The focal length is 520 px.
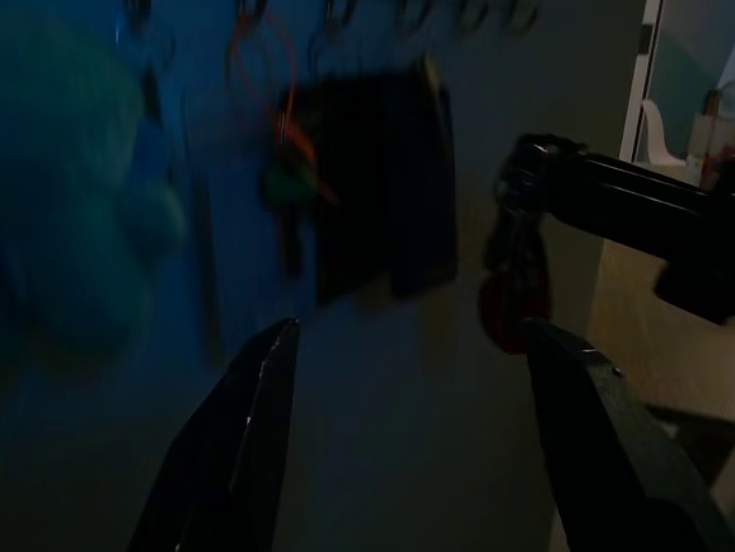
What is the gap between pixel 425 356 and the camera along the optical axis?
32.1 cm

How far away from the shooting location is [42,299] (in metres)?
0.141

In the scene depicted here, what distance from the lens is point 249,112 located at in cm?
20.6

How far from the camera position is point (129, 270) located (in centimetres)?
15.0

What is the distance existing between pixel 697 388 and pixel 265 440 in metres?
0.457

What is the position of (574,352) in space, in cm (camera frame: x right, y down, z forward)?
(3.6, 1.3, 8.8)

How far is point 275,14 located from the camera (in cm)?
20.7

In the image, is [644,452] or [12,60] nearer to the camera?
[644,452]

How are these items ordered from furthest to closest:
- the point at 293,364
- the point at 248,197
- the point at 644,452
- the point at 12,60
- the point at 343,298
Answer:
the point at 343,298, the point at 248,197, the point at 12,60, the point at 293,364, the point at 644,452

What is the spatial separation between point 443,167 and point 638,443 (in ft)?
0.652

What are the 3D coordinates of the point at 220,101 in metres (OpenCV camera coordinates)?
(-0.056, -0.067, 0.198)

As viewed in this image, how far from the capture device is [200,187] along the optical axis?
0.632 ft

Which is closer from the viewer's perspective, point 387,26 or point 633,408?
point 633,408

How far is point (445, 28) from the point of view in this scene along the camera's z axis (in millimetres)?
266

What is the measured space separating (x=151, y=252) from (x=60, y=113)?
4.3cm

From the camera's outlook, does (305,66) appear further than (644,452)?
Yes

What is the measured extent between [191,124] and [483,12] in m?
0.179

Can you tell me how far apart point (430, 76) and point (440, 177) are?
47mm

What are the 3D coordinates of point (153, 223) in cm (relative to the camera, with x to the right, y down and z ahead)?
(-6.3, -1.6, 15.4)

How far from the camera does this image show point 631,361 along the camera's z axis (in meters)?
0.461

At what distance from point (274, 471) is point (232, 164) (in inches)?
5.49

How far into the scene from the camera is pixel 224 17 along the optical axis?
0.637 ft

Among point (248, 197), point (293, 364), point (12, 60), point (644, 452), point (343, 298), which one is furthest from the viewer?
point (343, 298)
